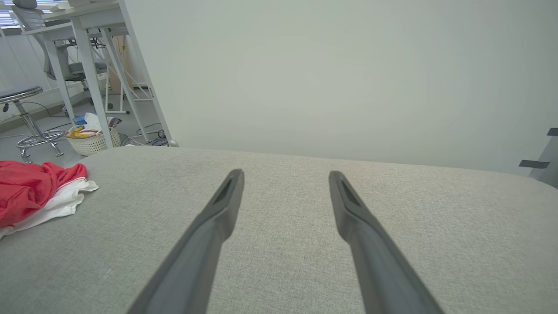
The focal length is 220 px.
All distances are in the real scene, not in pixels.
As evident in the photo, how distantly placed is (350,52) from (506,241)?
46.1 centimetres

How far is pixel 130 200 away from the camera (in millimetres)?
359

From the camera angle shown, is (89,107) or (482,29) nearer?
(482,29)

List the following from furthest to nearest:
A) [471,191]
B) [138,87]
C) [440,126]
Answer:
[138,87], [440,126], [471,191]

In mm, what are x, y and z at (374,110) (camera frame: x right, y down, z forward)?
(259, -121, 575)

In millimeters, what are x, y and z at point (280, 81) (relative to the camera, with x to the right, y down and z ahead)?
(7, -213, 612)

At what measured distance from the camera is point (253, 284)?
22.7 centimetres

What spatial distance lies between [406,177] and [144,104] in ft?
9.10

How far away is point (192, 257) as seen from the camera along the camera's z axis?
0.07m

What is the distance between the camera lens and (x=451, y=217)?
0.949ft

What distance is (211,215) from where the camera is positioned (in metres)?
0.08

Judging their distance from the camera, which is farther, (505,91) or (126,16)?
(126,16)

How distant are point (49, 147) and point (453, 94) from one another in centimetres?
240.8

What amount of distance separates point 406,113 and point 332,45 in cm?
25.9

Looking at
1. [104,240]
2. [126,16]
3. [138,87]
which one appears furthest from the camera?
[138,87]

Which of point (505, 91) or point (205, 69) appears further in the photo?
point (205, 69)

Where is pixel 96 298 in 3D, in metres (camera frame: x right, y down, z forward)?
(-0.203, 0.159, 0.228)

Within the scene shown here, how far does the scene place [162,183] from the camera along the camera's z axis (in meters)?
0.40

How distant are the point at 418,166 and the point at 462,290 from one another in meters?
0.27

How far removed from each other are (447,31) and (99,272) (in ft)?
2.42

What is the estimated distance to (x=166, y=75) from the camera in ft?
2.37

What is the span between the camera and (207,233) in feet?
0.25

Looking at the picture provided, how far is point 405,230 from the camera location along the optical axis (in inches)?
10.81
